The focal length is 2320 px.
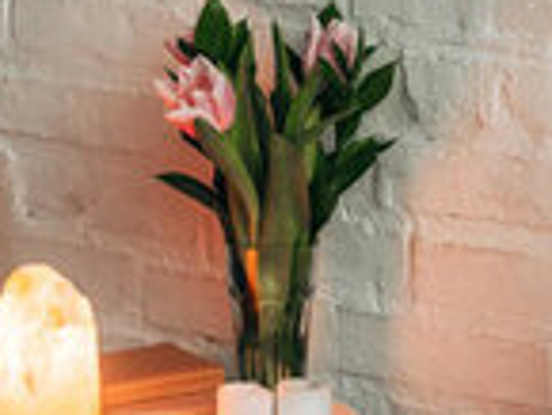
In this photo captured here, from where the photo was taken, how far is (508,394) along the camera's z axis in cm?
218

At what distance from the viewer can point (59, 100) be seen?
241 centimetres

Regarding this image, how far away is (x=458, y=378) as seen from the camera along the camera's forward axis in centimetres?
221

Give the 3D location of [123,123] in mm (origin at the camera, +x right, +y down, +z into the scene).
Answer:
(-154, -85, 2366)

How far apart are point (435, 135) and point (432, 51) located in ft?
0.26

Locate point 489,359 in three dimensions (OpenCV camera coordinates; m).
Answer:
(0.20, 0.14, 2.19)

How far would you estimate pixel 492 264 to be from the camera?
2.16 metres

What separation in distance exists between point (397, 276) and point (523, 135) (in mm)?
211

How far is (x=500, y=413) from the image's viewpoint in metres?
2.19

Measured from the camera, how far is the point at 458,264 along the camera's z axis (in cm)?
219

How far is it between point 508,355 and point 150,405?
0.34m

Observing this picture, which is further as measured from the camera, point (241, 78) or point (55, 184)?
point (55, 184)

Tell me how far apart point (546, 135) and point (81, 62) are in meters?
0.53

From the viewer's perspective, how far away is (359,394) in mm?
2295

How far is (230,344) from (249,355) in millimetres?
245

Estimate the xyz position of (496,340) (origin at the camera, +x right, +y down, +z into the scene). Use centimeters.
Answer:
(21, 13, 218)

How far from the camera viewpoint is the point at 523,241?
84.1 inches

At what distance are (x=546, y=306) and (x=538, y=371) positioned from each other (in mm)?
64

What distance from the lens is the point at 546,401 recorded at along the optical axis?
2158 mm
